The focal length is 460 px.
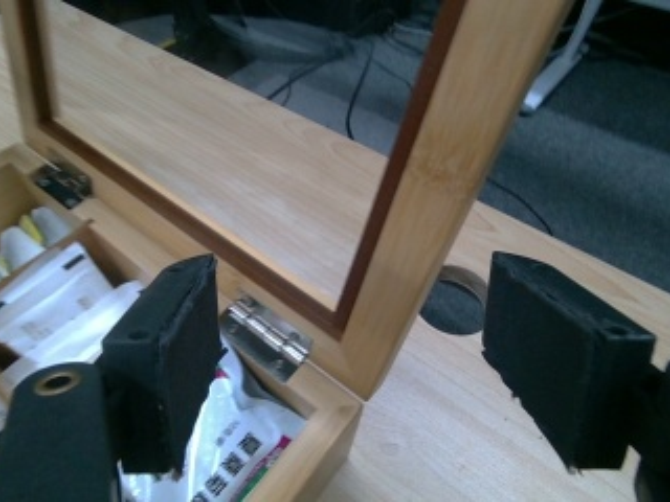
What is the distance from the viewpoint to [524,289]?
85mm

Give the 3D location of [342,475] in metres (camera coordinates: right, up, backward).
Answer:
(0.003, -0.107, -0.216)

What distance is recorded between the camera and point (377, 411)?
235 mm

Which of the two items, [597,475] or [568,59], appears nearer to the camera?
[597,475]

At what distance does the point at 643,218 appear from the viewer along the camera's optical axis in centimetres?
124.3

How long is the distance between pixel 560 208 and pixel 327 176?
43.25 inches

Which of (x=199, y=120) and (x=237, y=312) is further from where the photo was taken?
(x=199, y=120)

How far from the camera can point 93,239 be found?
209mm

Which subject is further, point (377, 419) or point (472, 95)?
point (377, 419)

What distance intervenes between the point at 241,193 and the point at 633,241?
119.8 cm

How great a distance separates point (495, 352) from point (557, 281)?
0.020 metres

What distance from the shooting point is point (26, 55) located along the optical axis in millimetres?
204

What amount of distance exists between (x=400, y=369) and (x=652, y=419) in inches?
7.44

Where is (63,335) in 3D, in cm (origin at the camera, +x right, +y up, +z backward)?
(-12.2, -3.8, -19.7)

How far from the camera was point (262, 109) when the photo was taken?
1.264 feet

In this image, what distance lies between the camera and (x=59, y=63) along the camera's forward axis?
1.356 ft

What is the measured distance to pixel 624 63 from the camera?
1.713 metres

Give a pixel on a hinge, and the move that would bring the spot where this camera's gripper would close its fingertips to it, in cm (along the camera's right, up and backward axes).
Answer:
(264, 325), offset (-3.1, -2.1, -6.6)
